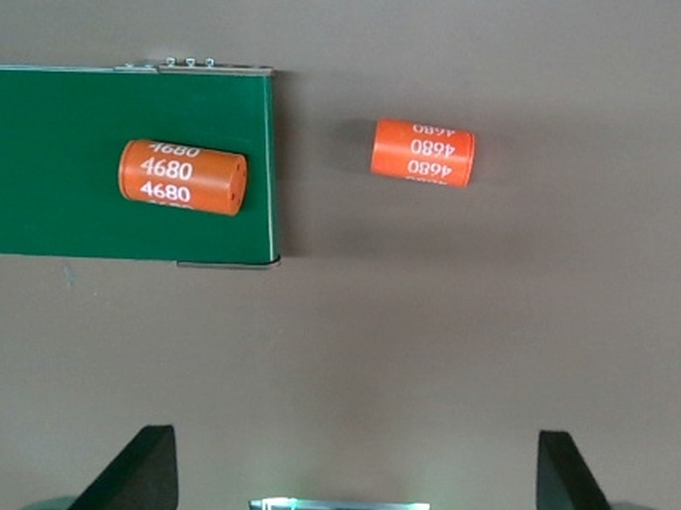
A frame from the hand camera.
Could you tell me how long the orange cylinder located at (x=161, y=172) is in the real world? Spell it out. Nine centimetres
Estimate the orange cylinder located at (x=161, y=172)'s real width, not how big it looks in the image. Spell it out. Five centimetres
